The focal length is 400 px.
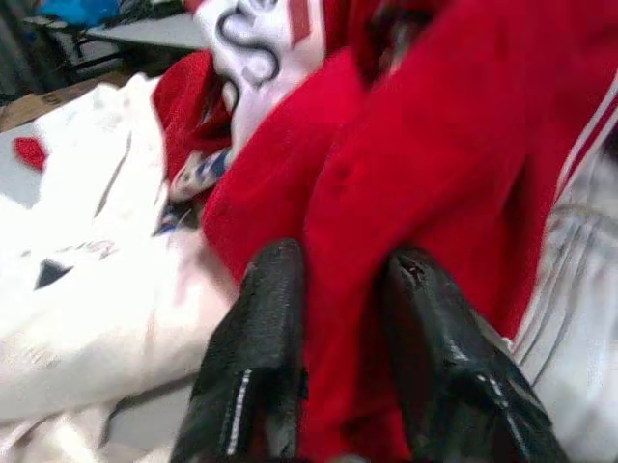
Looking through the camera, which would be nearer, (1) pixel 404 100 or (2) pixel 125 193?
(1) pixel 404 100

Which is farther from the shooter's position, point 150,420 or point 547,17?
point 150,420

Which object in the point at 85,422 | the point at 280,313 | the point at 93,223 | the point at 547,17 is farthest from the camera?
the point at 93,223

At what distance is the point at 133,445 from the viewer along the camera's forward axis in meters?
0.165

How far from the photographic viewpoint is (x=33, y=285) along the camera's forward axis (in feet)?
0.575

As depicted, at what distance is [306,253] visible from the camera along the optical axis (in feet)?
0.294

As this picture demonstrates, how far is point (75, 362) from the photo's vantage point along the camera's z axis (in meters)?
0.152

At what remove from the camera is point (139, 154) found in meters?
0.327

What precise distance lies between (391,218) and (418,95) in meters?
0.029

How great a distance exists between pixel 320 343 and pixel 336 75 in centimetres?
8.5

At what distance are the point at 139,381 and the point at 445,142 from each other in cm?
14.6

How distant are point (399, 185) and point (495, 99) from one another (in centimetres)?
3.1

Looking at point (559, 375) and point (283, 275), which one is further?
point (559, 375)

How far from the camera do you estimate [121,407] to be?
17.7 cm

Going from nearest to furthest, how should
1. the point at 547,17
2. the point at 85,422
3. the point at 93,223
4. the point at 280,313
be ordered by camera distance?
1. the point at 280,313
2. the point at 547,17
3. the point at 85,422
4. the point at 93,223

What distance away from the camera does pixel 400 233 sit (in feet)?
0.279

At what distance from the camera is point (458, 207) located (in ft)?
0.305

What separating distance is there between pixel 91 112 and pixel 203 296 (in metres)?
0.324

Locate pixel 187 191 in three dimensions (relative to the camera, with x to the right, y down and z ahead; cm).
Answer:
(-8.3, -2.6, 25.8)

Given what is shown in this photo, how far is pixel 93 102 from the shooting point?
0.405m

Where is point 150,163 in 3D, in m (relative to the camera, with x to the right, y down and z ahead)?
(-0.131, -0.053, 0.312)

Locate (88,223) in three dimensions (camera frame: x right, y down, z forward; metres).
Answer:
(-0.152, -0.005, 0.262)
